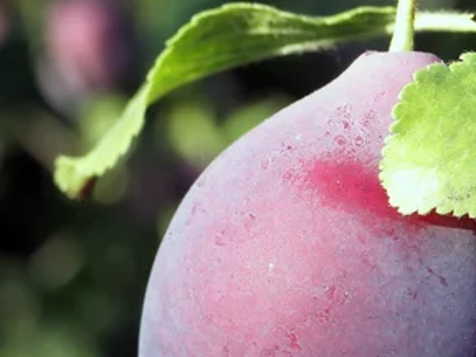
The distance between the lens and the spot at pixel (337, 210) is 7.1 in.
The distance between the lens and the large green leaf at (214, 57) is 8.1 in.
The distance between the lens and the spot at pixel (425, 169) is 7.0 in.
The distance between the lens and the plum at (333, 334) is 7.0 in.
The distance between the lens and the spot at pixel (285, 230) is 7.2 in.
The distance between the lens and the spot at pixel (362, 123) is 7.3 in.
